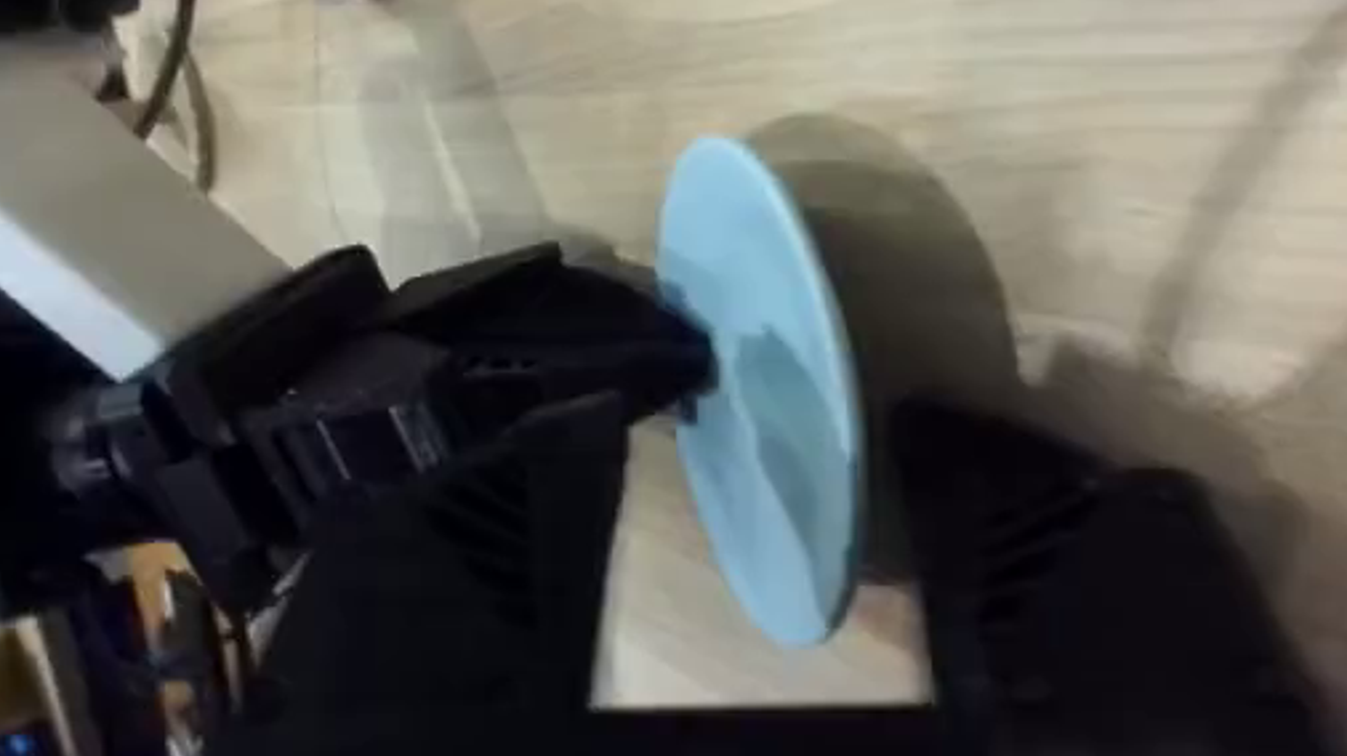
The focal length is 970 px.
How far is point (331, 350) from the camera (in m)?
0.25
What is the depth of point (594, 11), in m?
0.27
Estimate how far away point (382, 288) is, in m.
0.29
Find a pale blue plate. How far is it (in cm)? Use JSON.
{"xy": [768, 432], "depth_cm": 21.9}
